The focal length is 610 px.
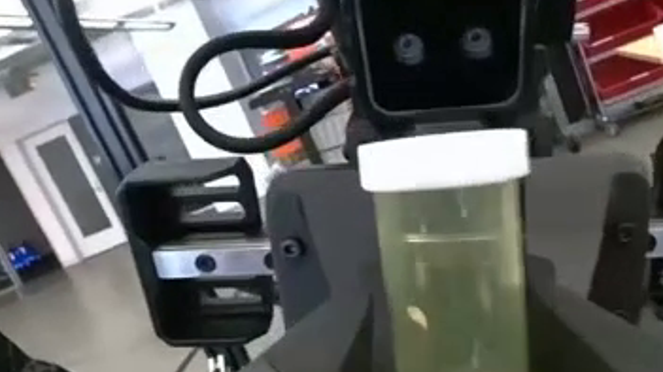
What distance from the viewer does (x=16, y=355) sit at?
753 mm

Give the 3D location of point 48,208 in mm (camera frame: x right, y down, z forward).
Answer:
(-2232, 185, 5063)

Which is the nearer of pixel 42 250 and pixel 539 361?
pixel 539 361

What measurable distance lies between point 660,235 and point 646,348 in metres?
0.104

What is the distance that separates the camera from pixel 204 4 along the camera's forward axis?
478.9 centimetres

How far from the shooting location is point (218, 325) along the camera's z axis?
0.195 metres

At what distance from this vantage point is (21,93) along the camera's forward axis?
4.913 meters

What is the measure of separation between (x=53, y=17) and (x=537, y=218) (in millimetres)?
640

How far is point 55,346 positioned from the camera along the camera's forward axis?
188.29 inches

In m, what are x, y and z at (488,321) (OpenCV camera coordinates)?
(0.023, 0.020, 0.089)

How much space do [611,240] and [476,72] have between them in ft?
0.194

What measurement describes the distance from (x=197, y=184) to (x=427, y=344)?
103mm

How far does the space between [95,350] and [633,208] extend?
466.8cm

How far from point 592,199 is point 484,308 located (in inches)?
2.59

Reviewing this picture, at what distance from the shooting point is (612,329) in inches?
3.08

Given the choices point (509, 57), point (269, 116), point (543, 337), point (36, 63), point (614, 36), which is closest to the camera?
point (543, 337)

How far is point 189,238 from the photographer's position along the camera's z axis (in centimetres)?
19.0

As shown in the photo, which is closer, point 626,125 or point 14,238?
point 626,125

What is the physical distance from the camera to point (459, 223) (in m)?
0.085

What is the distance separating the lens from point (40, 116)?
4957mm

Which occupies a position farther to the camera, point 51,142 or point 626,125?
point 51,142

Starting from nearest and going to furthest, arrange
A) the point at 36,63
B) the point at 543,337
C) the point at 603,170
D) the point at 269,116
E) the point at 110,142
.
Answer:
the point at 543,337, the point at 603,170, the point at 110,142, the point at 269,116, the point at 36,63

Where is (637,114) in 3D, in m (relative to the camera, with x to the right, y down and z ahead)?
(2.196, -0.515, 4.200)
